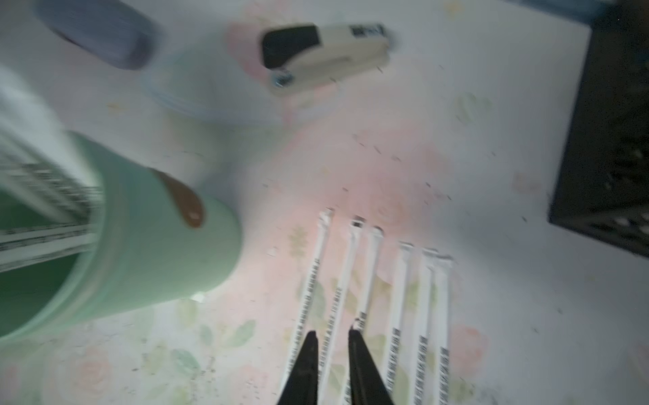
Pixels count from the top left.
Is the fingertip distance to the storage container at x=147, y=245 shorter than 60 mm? no
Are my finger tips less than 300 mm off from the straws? yes
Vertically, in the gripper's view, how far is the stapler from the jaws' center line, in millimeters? up 122 mm
